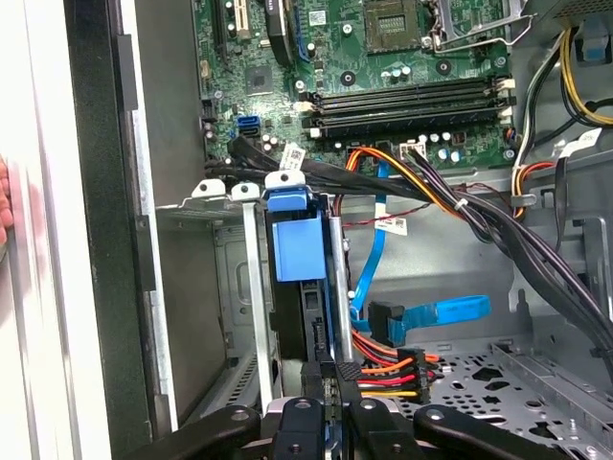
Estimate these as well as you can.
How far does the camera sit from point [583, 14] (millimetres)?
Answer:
Approximately 262 mm.
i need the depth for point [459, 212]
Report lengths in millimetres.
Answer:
Approximately 243 mm.
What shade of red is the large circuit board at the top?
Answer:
It isn't red; it's green.
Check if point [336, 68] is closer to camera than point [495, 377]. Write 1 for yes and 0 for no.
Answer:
0
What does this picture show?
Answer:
It shows the inside of an open computer case, with a circuit board at the top, bundles of cables across the middle and a black gripper at the bottom edge.
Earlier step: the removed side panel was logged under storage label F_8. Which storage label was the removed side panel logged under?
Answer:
The side panel was logged under storage label F_8.
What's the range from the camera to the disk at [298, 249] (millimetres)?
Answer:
Approximately 165 mm.
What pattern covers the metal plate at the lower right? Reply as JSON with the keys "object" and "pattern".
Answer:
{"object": "metal plate", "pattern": "perforated with holes"}
